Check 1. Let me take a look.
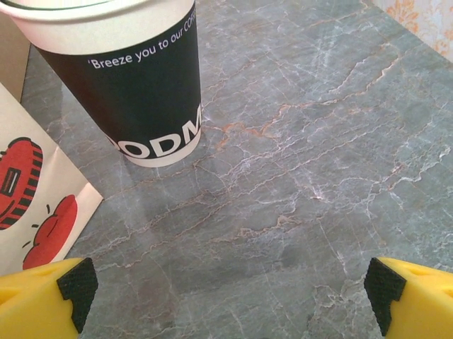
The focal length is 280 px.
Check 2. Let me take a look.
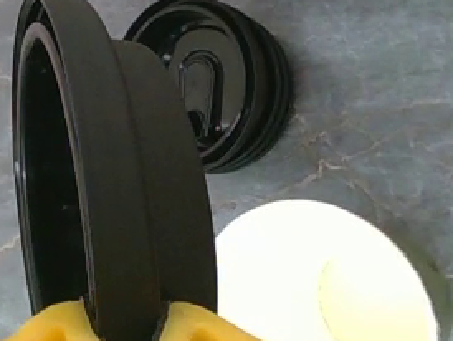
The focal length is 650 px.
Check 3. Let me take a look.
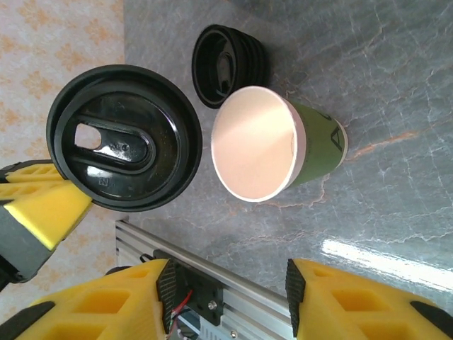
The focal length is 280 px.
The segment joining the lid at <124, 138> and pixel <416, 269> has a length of 25.1 centimeters.
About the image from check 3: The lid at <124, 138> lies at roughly 15.5 centimeters from the camera.
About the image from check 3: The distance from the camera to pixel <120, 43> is 69.6 centimeters.
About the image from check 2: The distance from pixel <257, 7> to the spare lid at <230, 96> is 8.0 centimeters.
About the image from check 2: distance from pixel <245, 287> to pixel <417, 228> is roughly 10.2 centimeters
